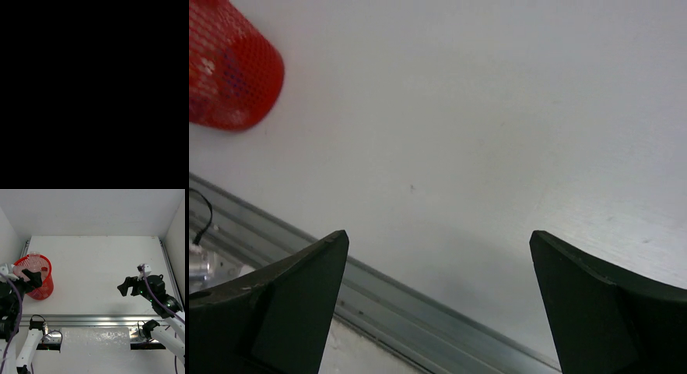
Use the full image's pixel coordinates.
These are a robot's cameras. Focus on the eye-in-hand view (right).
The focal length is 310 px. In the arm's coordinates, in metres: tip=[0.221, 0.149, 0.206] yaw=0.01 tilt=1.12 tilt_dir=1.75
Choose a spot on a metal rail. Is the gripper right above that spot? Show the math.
Metal rail: pixel (423, 319)
Where the gripper would land: (503, 252)
Error right in the picture ≈ -0.099 m
Error up in the picture ≈ -0.075 m
Picture right, in the arm's axes = (cos(yaw), sin(yaw)) = (cos(0.01), sin(0.01)) = (1.000, 0.010)
Picture up, in the arm's axes = (-sin(yaw), cos(yaw)) = (-0.010, 1.000)
Move = error right × picture right + error up × picture up = -0.099 × (1.000, 0.010) + (-0.075) × (-0.010, 1.000) = (-0.098, -0.076) m
Target = tip + move = (0.221, 0.149) + (-0.098, -0.076) = (0.123, 0.073) m
Distance to move = √((-0.098)² + (-0.076)²) = 0.124 m
Lined up (within 0.02 m)? 0.124 ≥ 0.02, so no
